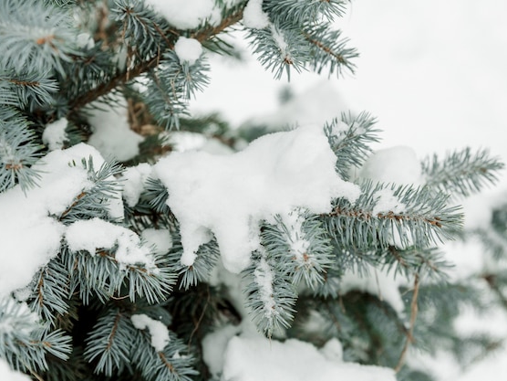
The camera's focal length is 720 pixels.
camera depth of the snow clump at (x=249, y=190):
20.9 in
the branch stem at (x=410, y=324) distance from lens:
24.2 in
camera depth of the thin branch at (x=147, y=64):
22.9 in
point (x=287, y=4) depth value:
21.1 in
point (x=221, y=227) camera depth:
20.7 in
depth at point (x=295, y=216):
20.3 in
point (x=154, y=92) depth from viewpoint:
22.6 in
